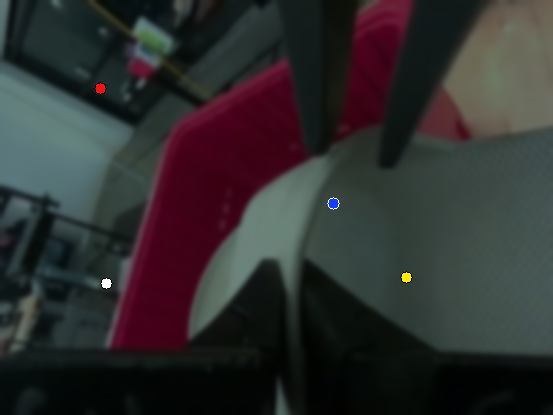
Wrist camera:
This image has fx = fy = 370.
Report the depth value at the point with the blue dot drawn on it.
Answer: approx. 0.134 metres
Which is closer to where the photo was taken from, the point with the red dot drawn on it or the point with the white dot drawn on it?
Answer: the point with the white dot drawn on it
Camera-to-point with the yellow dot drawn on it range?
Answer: approx. 0.140 metres
